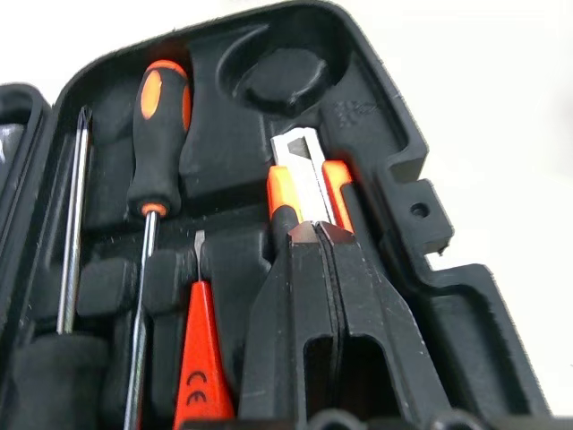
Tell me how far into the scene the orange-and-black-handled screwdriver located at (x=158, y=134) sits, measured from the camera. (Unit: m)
0.143 m
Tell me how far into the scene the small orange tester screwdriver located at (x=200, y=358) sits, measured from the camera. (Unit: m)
0.096 m
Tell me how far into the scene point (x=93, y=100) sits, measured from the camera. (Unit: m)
0.169 m
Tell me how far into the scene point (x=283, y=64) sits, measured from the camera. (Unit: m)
0.158 m
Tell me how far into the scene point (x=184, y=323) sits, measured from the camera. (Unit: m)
0.106 m
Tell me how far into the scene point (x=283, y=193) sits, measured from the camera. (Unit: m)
0.116 m
